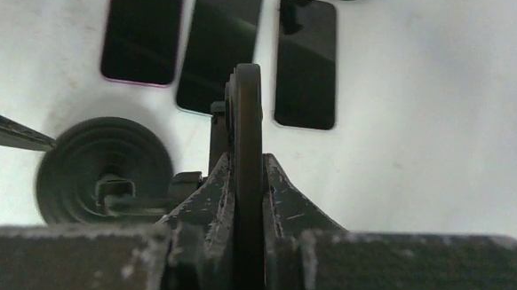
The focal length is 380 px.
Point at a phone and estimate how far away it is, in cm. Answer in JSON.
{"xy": [141, 38], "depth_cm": 36.7}
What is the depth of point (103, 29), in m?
0.364
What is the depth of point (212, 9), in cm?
39.1
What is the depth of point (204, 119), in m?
0.373
